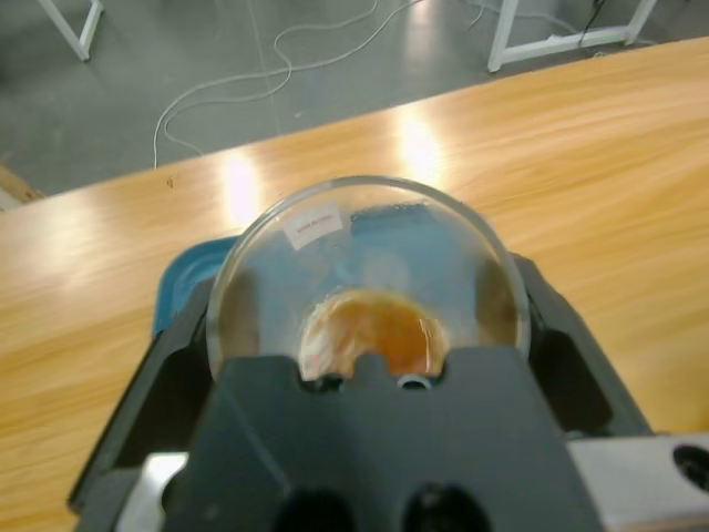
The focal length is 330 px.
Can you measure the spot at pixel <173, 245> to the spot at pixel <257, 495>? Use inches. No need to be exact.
10 in
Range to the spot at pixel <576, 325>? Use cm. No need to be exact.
8 cm
